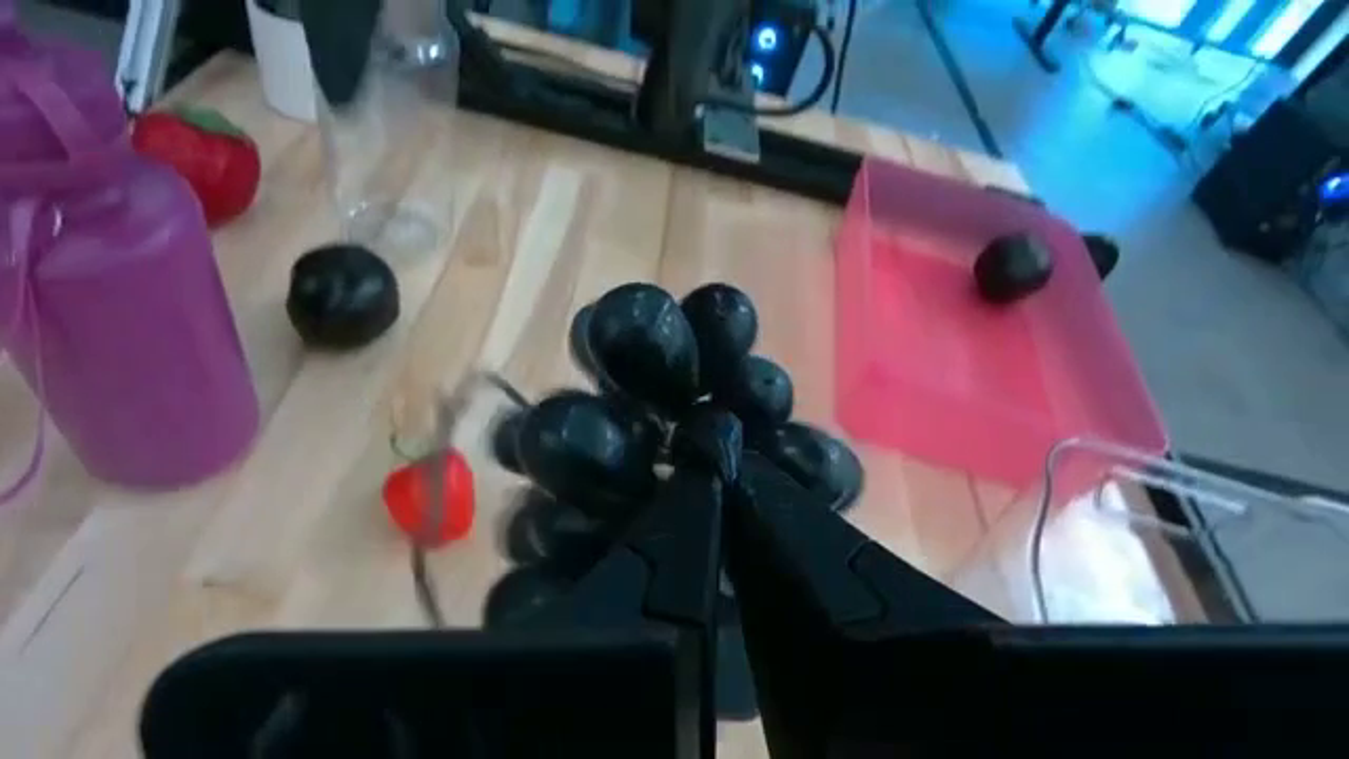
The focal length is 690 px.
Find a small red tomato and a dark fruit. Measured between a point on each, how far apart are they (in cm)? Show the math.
Small red tomato: at (409, 483), depth ~ 30.7 cm
Dark fruit: at (344, 283), depth ~ 35.5 cm
Offset across the image ~ 10.9 cm
Depth offset = 35.5 - 30.7 = 4.8 cm
Distance = sqrt(offset across the image**2 + depth offset**2) = sqrt(10.9**2 + 4.8**2) = 11.9 cm
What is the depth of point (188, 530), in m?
0.296
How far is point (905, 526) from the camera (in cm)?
39.5
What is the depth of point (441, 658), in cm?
3.4
